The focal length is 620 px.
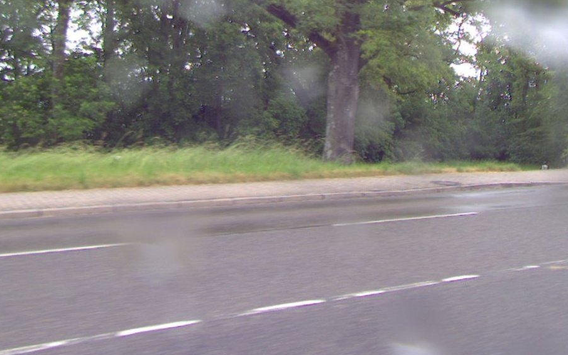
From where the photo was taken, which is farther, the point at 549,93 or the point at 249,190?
the point at 549,93

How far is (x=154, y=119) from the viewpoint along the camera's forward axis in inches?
1301

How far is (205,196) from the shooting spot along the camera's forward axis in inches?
467

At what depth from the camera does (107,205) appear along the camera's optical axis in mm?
10597

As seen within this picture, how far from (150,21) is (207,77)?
4.95m

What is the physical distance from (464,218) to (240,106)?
25132 millimetres

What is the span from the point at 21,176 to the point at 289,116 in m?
22.5

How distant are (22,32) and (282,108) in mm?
17723

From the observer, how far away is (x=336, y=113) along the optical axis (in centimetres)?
2048

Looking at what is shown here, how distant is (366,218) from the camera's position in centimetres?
935

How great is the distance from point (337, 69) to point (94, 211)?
39.0ft

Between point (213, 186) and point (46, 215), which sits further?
point (213, 186)

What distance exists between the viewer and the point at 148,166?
14.0 meters

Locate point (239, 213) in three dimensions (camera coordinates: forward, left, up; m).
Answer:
(9.89, 0.73, -0.53)

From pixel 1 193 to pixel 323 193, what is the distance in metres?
6.36

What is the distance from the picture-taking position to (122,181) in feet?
42.9

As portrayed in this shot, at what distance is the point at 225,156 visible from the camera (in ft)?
58.2

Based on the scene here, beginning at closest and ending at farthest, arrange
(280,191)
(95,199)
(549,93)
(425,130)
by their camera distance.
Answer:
(95,199) < (280,191) < (549,93) < (425,130)

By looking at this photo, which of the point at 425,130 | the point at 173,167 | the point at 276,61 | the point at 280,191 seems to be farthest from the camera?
the point at 425,130

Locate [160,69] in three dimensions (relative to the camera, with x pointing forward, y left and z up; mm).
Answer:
(31261, 6382, 5332)

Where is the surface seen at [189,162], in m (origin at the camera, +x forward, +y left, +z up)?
(16.65, 2.56, 0.39)

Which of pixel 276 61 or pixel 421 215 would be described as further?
pixel 276 61

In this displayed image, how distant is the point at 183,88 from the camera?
102 feet
